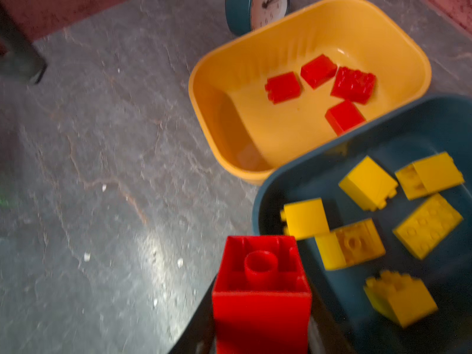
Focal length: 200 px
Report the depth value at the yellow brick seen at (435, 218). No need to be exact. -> 21 cm, roughly.
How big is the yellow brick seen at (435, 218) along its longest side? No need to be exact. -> Around 6 cm long.
